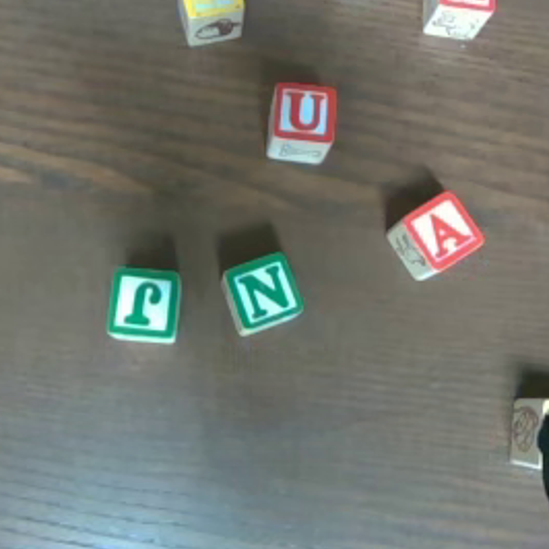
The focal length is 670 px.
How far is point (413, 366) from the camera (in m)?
0.328
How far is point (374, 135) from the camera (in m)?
0.362
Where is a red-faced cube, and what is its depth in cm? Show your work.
Position in the image: (434, 238)
Opposite edges: (400, 259), (468, 216)
Size in the image = √((468 - 400)² + (259 - 216)²) = 80 px
True size ≈ 3.9 cm
Distance from the camera = focal length · true size / size in the image = 670 · 3.9 / 80 = 32.7 cm
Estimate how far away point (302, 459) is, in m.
0.313
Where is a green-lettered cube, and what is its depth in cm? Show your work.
Position in the image: (139, 320)
Opposite edges: (141, 341), (147, 271)
Size in the image = √((147 - 141)² + (341 - 271)²) = 70 px
True size ≈ 3.1 cm
Distance from the camera = focal length · true size / size in the image = 670 · 3.1 / 70 = 29.7 cm
